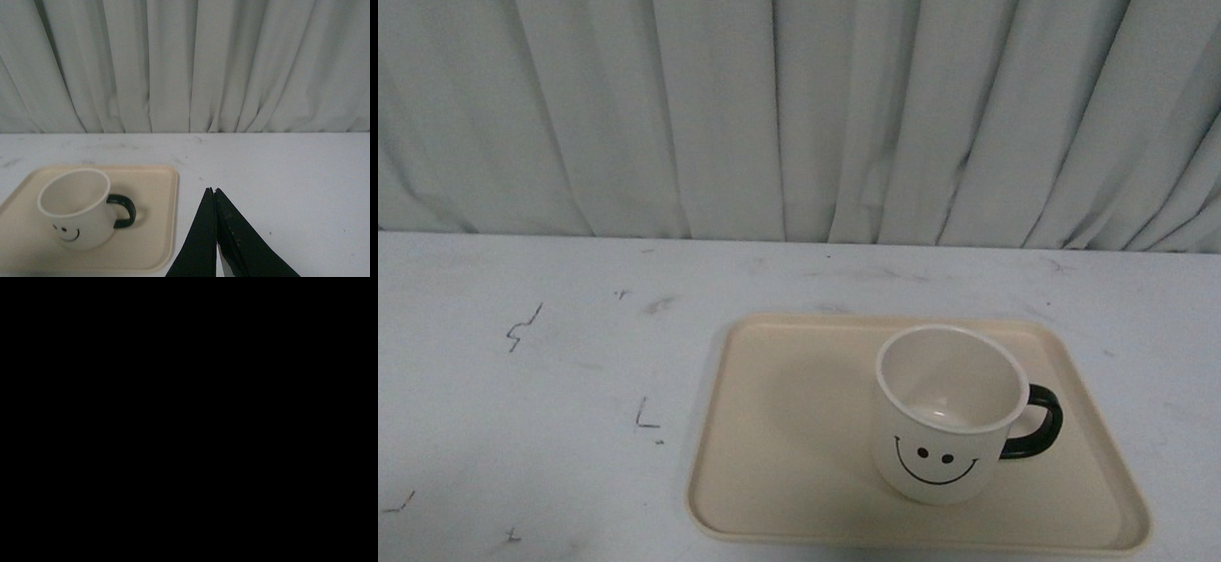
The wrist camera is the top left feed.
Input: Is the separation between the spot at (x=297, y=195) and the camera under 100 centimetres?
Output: Yes
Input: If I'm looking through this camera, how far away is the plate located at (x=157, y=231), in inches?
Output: Approximately 14.3 inches
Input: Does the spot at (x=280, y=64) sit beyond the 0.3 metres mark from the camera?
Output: Yes
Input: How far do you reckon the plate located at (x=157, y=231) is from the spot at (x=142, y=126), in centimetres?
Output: Approximately 30.8 centimetres
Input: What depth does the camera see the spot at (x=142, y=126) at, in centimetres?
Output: Approximately 60.4 centimetres
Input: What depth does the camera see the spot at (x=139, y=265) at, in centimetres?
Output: Approximately 32.0 centimetres
